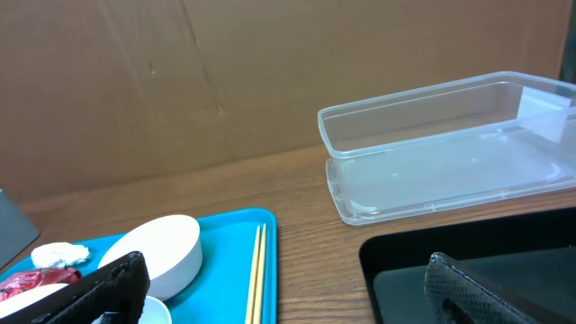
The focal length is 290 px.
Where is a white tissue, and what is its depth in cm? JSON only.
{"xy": [60, 255], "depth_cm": 41.7}
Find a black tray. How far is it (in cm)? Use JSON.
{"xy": [515, 247], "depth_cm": 28.8}
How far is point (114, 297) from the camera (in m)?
0.078
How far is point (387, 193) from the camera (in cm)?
37.7
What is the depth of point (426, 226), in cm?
35.0
